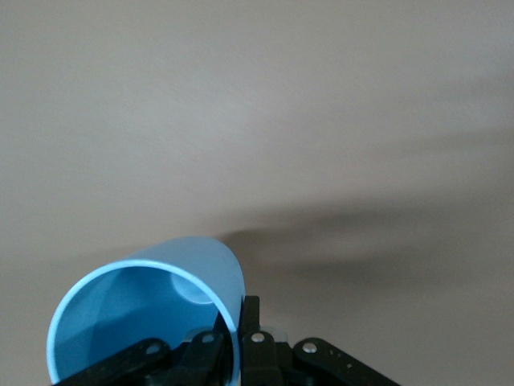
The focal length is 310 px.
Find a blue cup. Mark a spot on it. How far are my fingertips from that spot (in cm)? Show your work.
Where the fingertips would meet: pixel (239, 314), depth ≈ 16.4 cm
Blue cup: pixel (166, 291), depth ≈ 20.4 cm
Forward = object depth − fingertip depth = 20.4 − 16.4 = 4.0 cm
Right of the fingertips ≈ -5.1 cm
Down from the fingertips ≈ 0.0 cm
Distance = √(forward² + right² + down²) = √(4.0² + (-5.1)² + 0.0²) = 6.5 cm
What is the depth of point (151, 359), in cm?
10.4
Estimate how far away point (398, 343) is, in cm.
30.5
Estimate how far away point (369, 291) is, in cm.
29.7
